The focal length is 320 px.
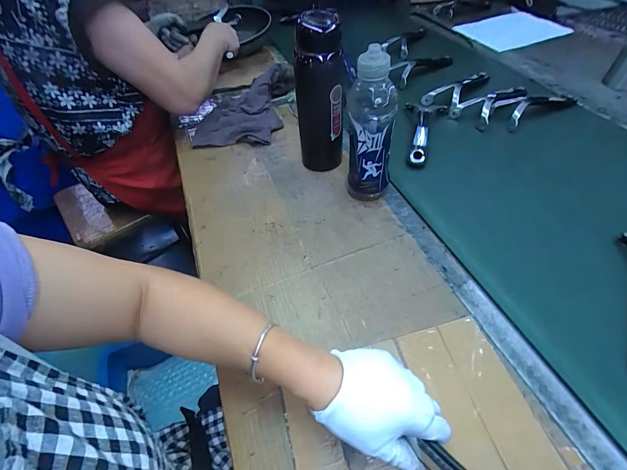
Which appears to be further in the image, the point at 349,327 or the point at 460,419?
the point at 349,327

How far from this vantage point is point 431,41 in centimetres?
98.9

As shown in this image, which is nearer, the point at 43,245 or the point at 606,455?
the point at 43,245

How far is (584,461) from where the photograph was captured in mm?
305

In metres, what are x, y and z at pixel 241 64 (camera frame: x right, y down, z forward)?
(-0.217, -0.514, 0.978)

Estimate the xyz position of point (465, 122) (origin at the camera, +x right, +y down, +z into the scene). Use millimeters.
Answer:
(321, -238, 685)

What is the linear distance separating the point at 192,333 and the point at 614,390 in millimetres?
499

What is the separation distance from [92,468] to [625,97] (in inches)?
43.83

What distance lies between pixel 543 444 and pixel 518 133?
1.812 ft

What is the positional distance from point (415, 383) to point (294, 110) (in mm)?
626

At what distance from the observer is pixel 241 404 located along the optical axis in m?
0.362

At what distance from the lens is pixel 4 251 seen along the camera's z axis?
212mm

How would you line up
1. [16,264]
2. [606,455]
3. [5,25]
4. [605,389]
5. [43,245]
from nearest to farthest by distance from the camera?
[16,264] → [43,245] → [606,455] → [605,389] → [5,25]

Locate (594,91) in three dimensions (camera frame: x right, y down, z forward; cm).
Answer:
(66.2, -33.8, 76.5)

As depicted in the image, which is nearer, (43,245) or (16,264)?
(16,264)

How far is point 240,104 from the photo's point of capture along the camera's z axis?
0.741 m

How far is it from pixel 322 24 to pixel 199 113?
0.449m

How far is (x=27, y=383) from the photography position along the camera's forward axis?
180 mm

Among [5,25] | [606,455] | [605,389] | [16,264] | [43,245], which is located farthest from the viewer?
[5,25]

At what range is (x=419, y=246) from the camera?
482mm

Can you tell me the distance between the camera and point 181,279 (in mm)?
335

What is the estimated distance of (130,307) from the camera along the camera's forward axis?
30.4cm

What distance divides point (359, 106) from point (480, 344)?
33.2 centimetres
